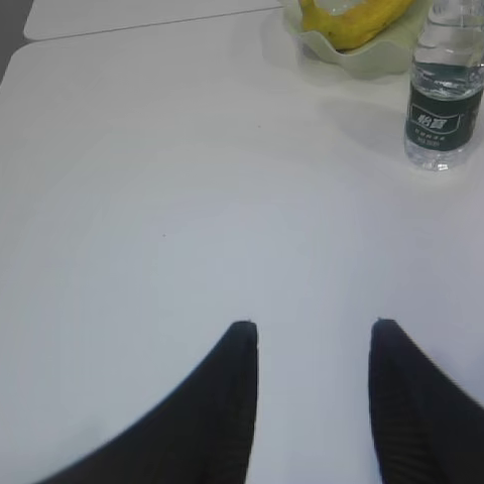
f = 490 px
left/right + up/down from the gripper's centerline to the bottle located at x=455, y=49
In cm, please.
right: 10.5, up: 6.5
